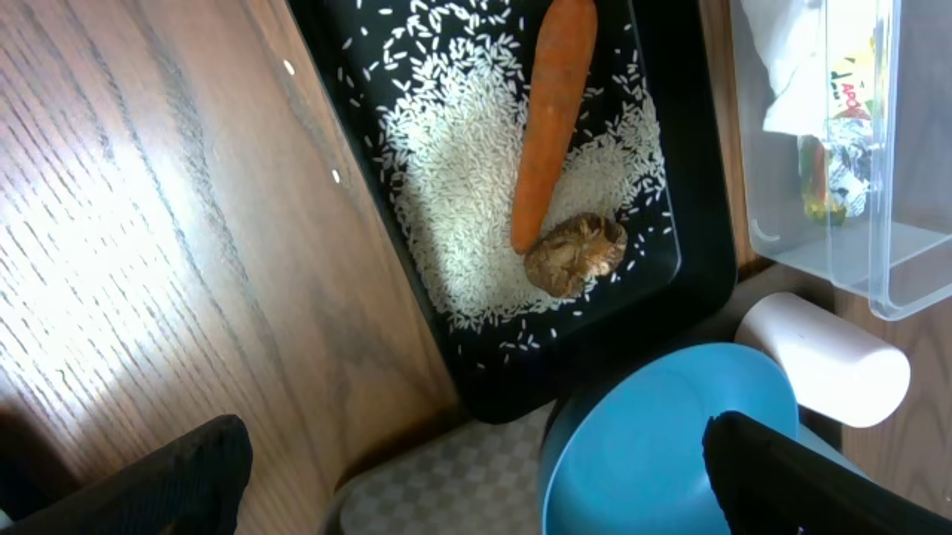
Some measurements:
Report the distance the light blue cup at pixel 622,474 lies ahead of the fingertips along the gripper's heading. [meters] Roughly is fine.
approx. 0.19 meters
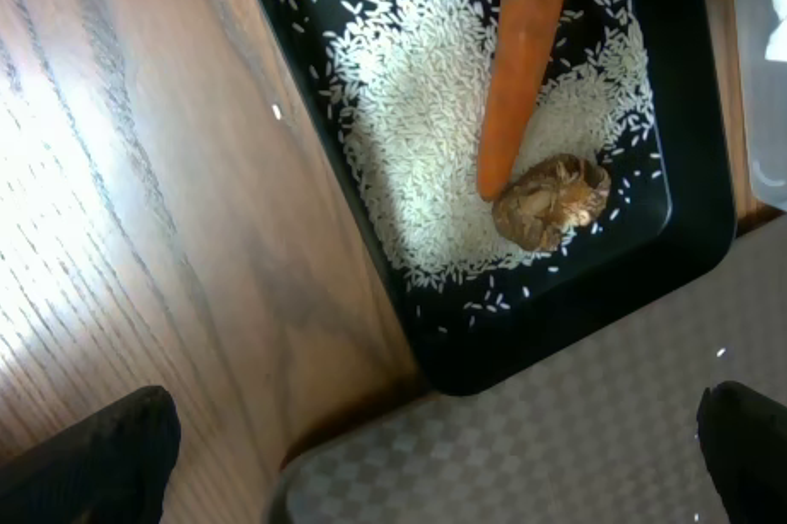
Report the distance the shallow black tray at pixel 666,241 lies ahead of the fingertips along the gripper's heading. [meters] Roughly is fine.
approx. 0.22 meters
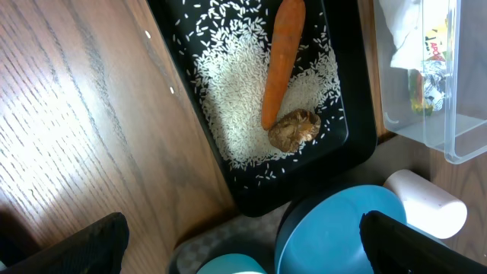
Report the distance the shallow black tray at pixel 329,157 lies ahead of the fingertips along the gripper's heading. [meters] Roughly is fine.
approx. 0.21 meters
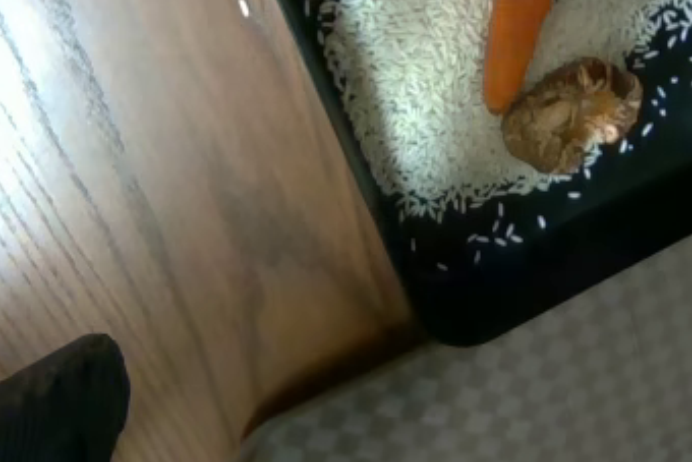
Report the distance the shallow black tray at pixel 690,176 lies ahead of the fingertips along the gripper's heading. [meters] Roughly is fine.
approx. 0.22 meters
